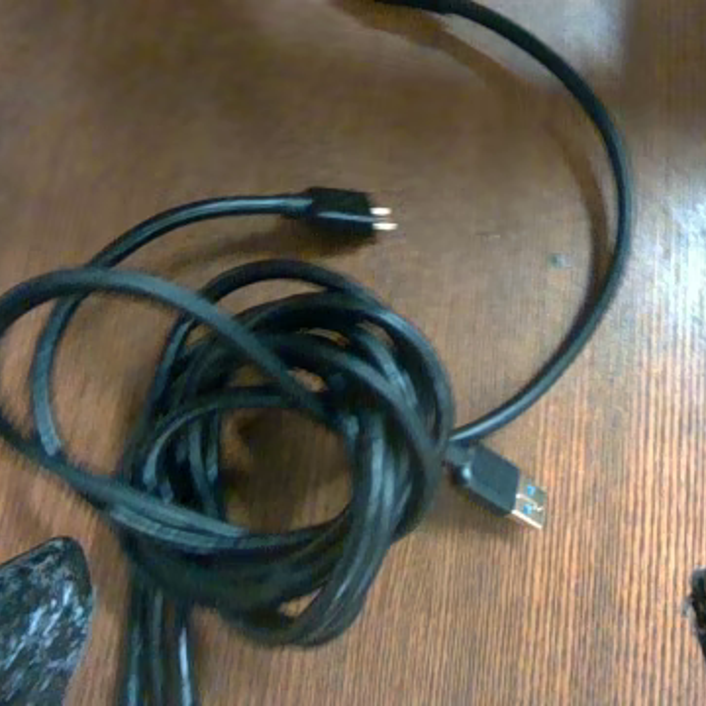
### In which direction and by how much should the end effector translate sideways to align with the USB plug at (491, 479), in cm?
right by 2.4 centimeters

### Measured only along the gripper's pointing direction, how far away from the fingertips is the USB plug at (491, 479), in cm?
7.6 centimeters

### From the jaws, how far left or right is the small plug at (342, 212), in cm?
left by 1.9 centimeters

### From the end effector's own viewpoint, up or down to point at the small plug at (342, 212)?
up

